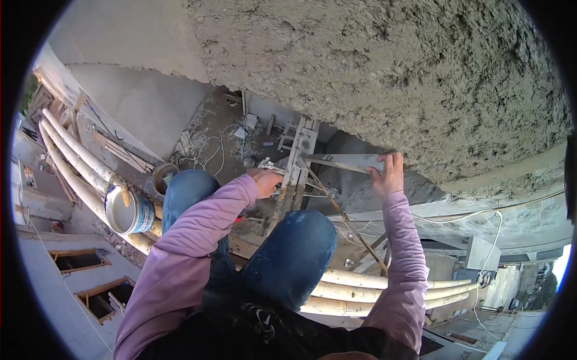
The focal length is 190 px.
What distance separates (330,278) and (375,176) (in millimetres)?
568

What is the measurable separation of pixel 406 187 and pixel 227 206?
1.043 meters

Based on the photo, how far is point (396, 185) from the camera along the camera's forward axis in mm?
431

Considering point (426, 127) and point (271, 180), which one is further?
point (271, 180)

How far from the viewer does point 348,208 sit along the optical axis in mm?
1730

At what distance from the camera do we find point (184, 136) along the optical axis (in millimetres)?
3361

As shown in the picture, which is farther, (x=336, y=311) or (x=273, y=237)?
(x=336, y=311)

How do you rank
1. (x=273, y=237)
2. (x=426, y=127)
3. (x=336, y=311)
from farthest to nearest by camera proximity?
(x=336, y=311) → (x=273, y=237) → (x=426, y=127)

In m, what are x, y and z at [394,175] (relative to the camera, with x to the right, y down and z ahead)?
(0.252, -0.008, 0.426)

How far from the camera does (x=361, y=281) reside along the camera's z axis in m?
0.794

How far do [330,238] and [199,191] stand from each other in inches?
12.67

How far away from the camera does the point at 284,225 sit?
0.452 meters

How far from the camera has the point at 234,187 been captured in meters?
0.389

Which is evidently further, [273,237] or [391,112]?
[273,237]

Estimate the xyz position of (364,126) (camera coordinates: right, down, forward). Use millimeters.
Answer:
(167, -126, 415)

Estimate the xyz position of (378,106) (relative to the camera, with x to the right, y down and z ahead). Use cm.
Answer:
(17.0, -14.8, 33.5)

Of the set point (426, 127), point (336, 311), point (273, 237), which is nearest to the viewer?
point (426, 127)

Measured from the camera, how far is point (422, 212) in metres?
0.829

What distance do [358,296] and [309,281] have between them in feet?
1.905

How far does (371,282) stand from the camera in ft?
2.633

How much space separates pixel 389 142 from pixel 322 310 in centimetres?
75.7

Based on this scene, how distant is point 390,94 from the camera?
0.291m

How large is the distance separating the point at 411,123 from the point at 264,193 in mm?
386
